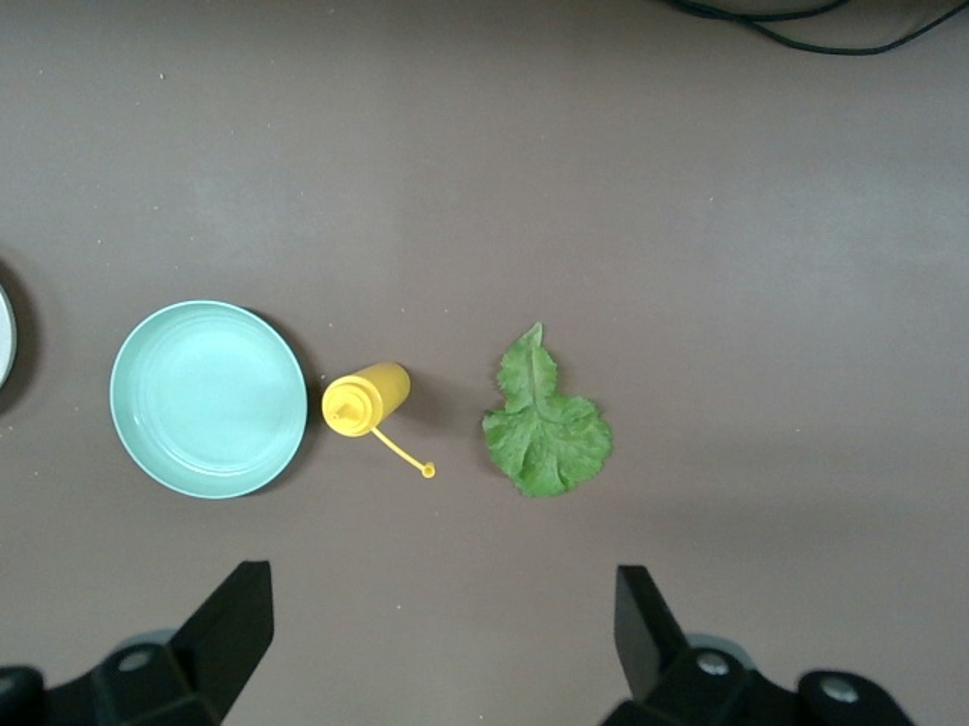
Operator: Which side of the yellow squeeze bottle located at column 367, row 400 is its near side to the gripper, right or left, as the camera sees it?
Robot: Right.
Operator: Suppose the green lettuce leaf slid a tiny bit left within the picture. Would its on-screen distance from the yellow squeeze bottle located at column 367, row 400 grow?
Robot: No.
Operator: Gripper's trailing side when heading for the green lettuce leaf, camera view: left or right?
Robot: Left.
